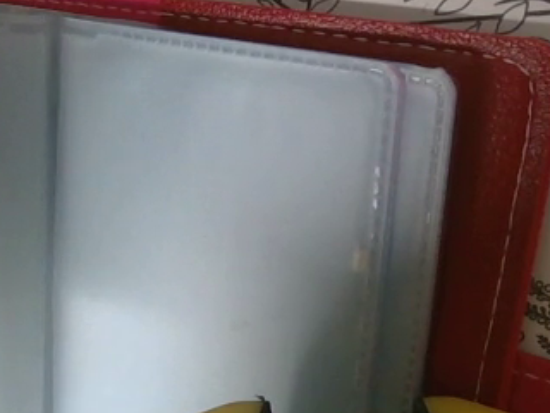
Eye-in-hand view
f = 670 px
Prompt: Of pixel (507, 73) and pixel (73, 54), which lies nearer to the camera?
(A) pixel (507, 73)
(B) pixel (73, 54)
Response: A

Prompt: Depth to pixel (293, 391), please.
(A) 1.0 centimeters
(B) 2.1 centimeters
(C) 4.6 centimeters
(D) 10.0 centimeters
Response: D

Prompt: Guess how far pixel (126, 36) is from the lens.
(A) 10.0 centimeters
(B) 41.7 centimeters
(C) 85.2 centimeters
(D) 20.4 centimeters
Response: A

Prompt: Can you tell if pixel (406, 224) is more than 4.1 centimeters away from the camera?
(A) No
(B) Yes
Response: B

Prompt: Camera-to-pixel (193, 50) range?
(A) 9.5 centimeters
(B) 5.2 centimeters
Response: A

